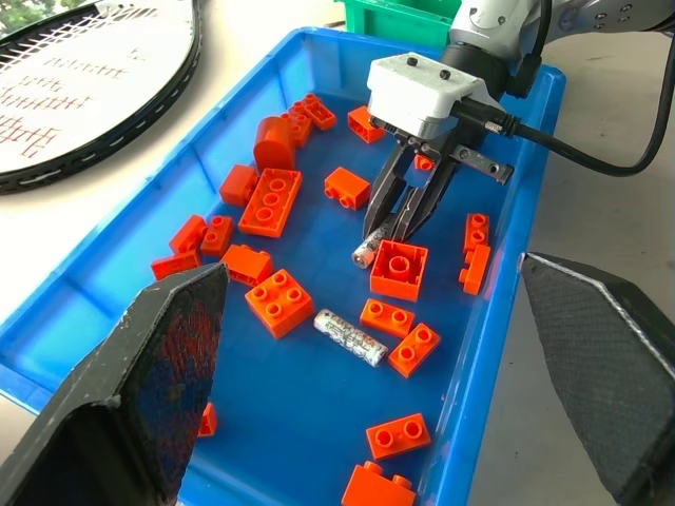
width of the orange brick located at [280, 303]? 1.2 inches.
